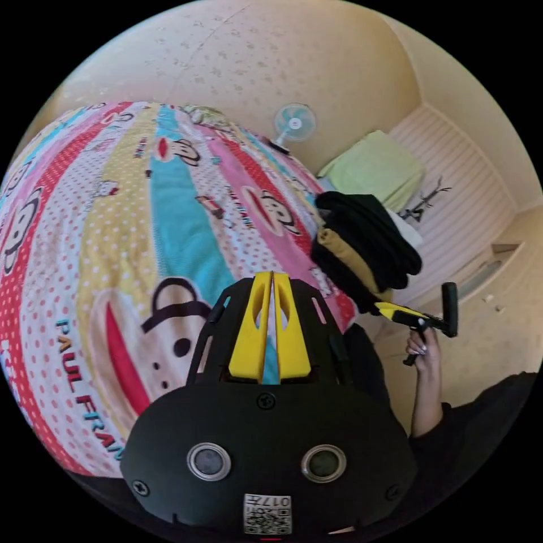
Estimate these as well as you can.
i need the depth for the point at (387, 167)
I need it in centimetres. The camera is 169.2 centimetres from the point at (387, 167).
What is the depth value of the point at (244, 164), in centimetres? About 62.8 centimetres.
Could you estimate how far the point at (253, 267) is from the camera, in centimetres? 34.6 centimetres.
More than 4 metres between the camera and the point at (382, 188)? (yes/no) no
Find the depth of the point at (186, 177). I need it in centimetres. 37.2 centimetres.
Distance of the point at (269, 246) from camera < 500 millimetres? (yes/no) yes
